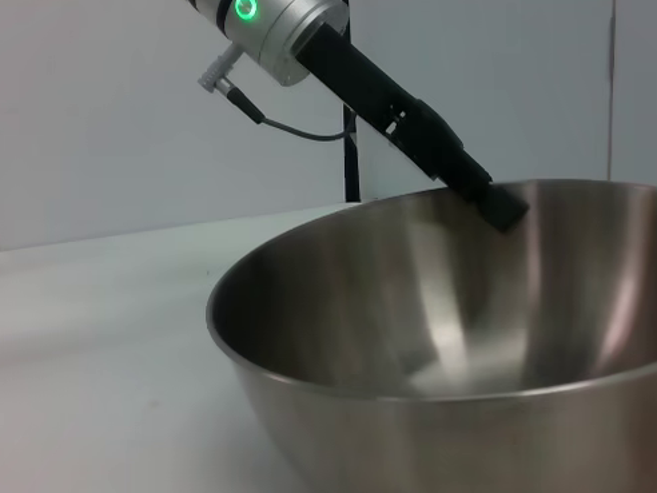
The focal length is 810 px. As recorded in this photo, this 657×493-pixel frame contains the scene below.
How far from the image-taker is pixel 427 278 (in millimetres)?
436

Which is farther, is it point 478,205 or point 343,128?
point 343,128

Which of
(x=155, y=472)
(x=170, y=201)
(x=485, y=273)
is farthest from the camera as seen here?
(x=170, y=201)

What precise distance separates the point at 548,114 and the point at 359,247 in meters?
0.366

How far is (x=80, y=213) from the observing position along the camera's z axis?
33.39 inches

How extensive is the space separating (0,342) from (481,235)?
0.333 m

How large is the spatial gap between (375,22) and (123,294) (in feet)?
1.526

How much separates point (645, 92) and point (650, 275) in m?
0.310

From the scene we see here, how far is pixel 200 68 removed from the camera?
2.874ft

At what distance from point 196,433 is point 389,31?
0.625m

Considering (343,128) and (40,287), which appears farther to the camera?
(343,128)

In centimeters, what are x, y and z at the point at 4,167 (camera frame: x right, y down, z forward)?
(-31.6, -7.7, 80.0)

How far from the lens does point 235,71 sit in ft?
2.950

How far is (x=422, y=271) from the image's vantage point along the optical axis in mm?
437

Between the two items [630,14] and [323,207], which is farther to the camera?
[323,207]

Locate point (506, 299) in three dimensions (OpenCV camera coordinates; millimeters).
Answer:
(94, 28, 425)

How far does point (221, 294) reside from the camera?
0.354 m

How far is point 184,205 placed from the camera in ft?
2.966

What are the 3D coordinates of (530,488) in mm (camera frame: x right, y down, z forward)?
(60, 72, 243)

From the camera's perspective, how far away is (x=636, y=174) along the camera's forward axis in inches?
25.73

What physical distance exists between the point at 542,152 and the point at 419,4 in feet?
0.761

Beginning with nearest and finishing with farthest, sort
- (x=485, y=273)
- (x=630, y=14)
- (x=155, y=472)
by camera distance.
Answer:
(x=155, y=472) → (x=485, y=273) → (x=630, y=14)

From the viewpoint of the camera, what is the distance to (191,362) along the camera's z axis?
50.6 cm
